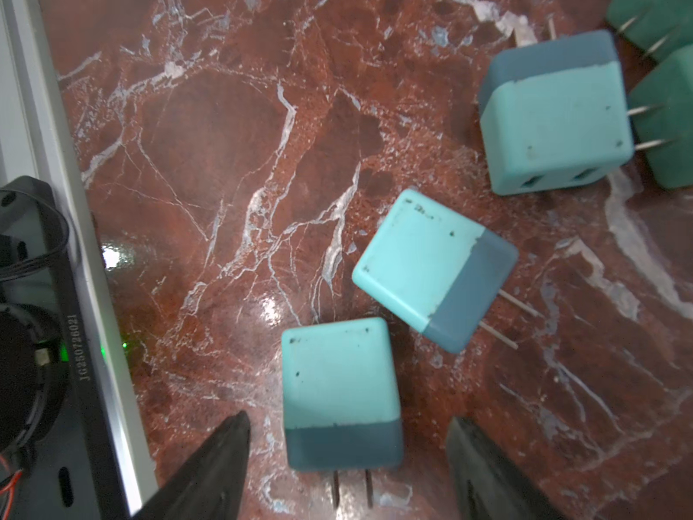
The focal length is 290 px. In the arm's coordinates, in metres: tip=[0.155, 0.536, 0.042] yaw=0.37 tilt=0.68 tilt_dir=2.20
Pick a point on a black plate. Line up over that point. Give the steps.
Black plate: pixel (76, 359)
Going straight down, the gripper lands at: (349, 425)
Offset right in the picture ≈ -0.140 m
Offset up in the picture ≈ 0.013 m
Picture right, in the arm's axes = (cos(yaw), sin(yaw)) = (cos(0.37), sin(0.37)) = (0.932, 0.362)
Picture up, in the arm's axes = (-sin(yaw), cos(yaw)) = (-0.362, 0.932)
Move = offset right * picture right + offset up * picture up = -0.140 * (0.932, 0.362) + 0.013 * (-0.362, 0.932) = (-0.135, -0.039) m
Goal = tip + move = (0.155, 0.536) + (-0.135, -0.039) = (0.020, 0.497) m
Distance to move = sqrt((-0.135)^2 + (-0.039)^2) = 0.141 m
Lined up already (within 0.02 m)? 0.141 >= 0.02, so no
